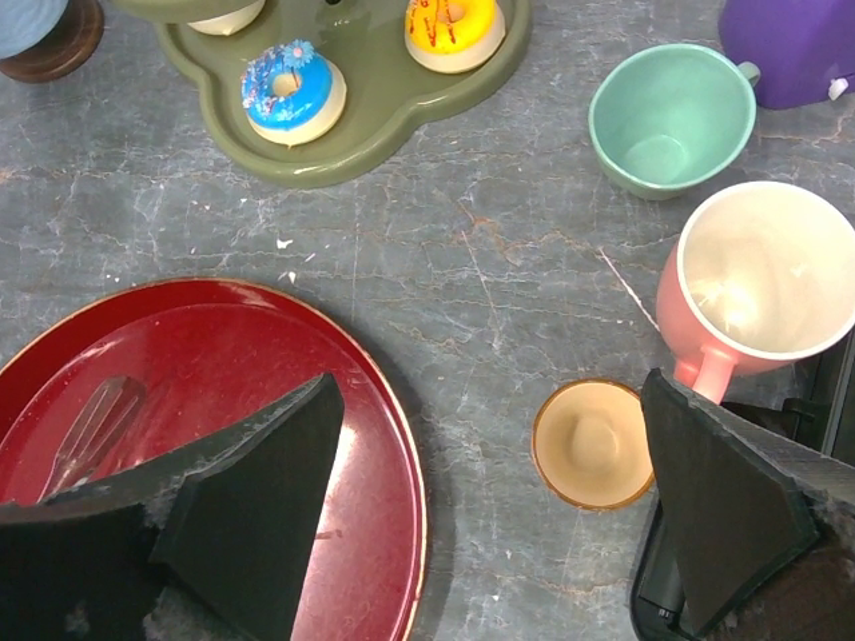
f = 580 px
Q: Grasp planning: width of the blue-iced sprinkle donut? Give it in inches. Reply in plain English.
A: It's about 2.5 inches across.
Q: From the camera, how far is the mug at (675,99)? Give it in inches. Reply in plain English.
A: Maybe 14.1 inches.
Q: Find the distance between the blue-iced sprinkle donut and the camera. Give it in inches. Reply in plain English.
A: Somewhere near 14.7 inches.
